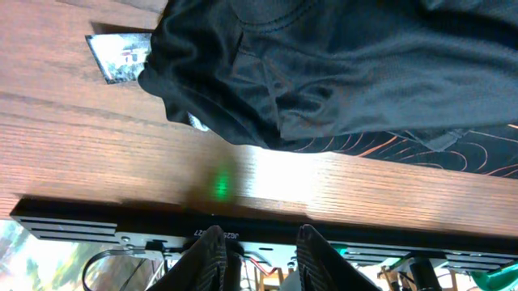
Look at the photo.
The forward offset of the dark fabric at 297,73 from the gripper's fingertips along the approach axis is 7.7 cm.
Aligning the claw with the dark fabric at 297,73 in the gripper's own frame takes 2.1 cm to the right and 4.5 cm up.
